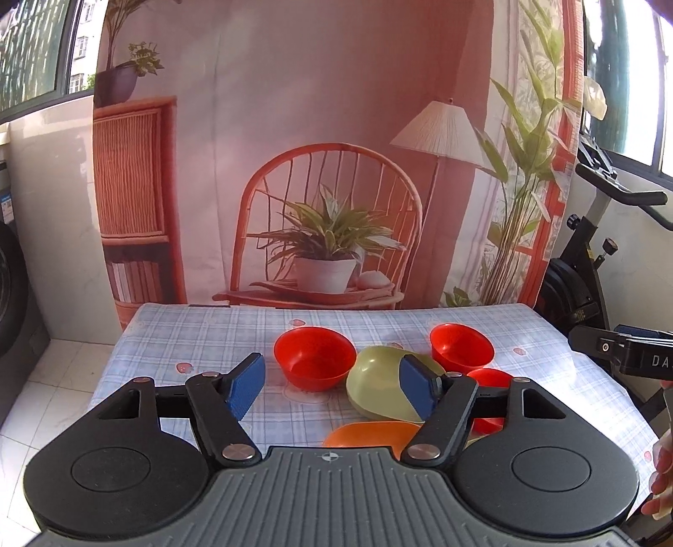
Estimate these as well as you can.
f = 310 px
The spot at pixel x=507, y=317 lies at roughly 67.2 centimeters from the camera.
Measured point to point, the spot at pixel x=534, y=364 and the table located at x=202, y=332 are 63.9 centimeters apart.
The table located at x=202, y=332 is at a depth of 52.4 centimeters.
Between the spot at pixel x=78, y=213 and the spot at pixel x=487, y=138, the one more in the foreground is the spot at pixel x=487, y=138.
